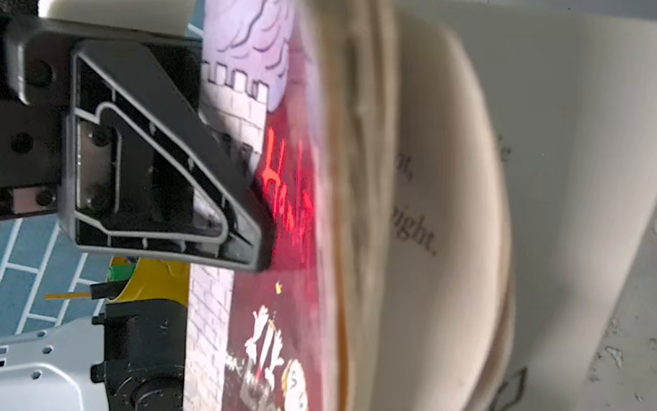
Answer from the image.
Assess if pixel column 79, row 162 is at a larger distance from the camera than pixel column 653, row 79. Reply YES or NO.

YES

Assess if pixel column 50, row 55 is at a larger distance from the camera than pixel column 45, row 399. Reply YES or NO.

NO

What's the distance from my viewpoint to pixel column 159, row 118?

Pixel column 159, row 118 sits 143 mm from the camera.

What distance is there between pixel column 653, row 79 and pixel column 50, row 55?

The 3D distance between pixel column 653, row 79 and pixel column 50, row 55 comes to 150 mm.

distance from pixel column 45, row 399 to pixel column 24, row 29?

The distance from pixel column 45, row 399 to pixel column 24, row 29 is 255 mm.

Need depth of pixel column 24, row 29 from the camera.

From the lens, pixel column 24, row 29 is about 145 mm away.

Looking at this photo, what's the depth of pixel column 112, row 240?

The camera's distance to pixel column 112, row 240 comes out to 155 mm.

